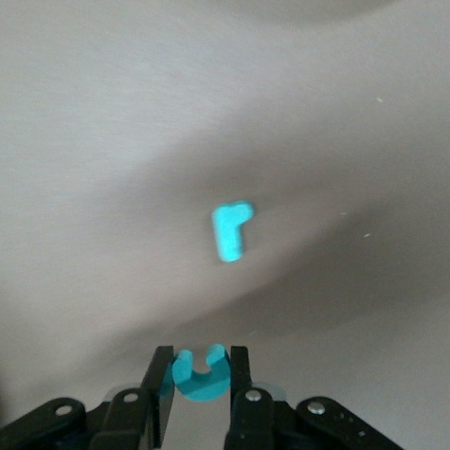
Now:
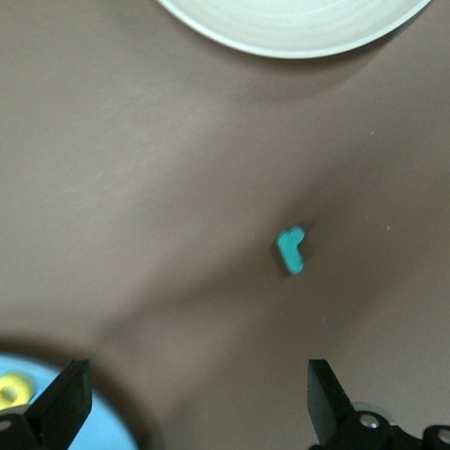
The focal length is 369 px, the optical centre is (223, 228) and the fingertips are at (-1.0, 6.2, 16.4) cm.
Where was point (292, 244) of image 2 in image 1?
[233, 223]
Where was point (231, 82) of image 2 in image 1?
out of view
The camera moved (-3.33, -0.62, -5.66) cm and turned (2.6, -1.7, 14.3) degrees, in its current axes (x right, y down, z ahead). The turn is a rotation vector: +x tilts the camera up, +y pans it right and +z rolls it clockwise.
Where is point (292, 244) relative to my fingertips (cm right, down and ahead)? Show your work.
Match in image 1: (233, 223)
Lens distortion: small
Corrected for the turn = (233, 223) rotated by (-2.6, 1.7, -14.3) degrees = (244, 236)
Shift in x = 244 - 292 = -48 px
Pixels from centre = 244 - 223 = 21 px
Depth = (focal length * move right - pixels from centre * move ahead) / shift = (369 * (-3.33) - 21 * (-5.66)) / (-48) = (-1228.77 - (-118.86)) / (-48) = -1109.91 / (-48) = 23.1 cm
Right of the camera = (x - centre x) * depth / focal length = (292 - 223) * 23.1 / 369 = 4.3 cm
Down from the camera = (y - centre y) * depth / focal length = (244 - 228) * 23.1 / 369 = 1.0 cm
From the fingertips = (right, down, depth) - fingertips = (4.3, 1.0, 23.1) - (-1.0, 6.2, 16.4) = (5.3, -5.2, 6.7) cm
Is that point where the fingertips would close? no
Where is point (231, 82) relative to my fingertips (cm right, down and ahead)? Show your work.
Match in image 1: out of view, so can't triangulate
Depth by eye ~ 21.4 cm
Right of the camera = (x - centre x) * depth / focal length = (231 - 223) * 21.4 / 369 = 0.5 cm
Down from the camera = (y - centre y) * depth / focal length = (82 - 228) * 21.4 / 369 = -8.5 cm
From the fingertips = (right, down, depth) - fingertips = (0.5, -8.5, 21.4) - (-1.0, 6.2, 16.4) = (1.5, -14.7, 5.0) cm
Is that point where the fingertips would close? no
